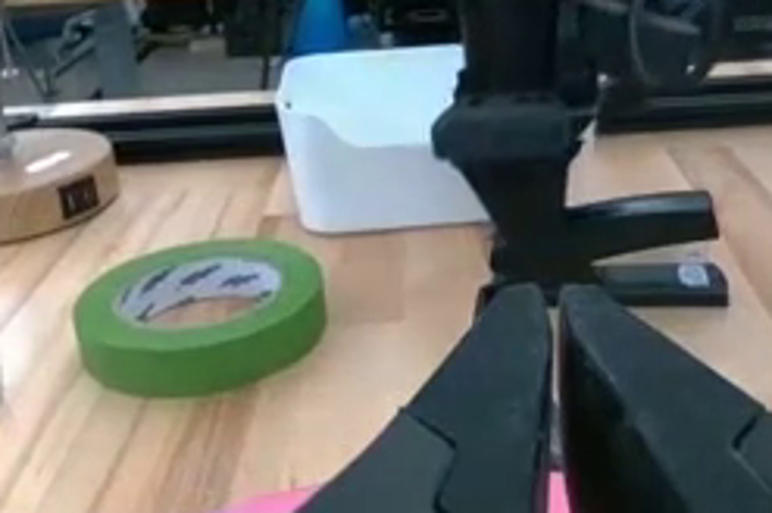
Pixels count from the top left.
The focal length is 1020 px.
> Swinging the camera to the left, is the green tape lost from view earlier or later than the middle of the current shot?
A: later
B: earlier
A: later
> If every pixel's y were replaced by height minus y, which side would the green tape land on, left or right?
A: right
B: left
B: left
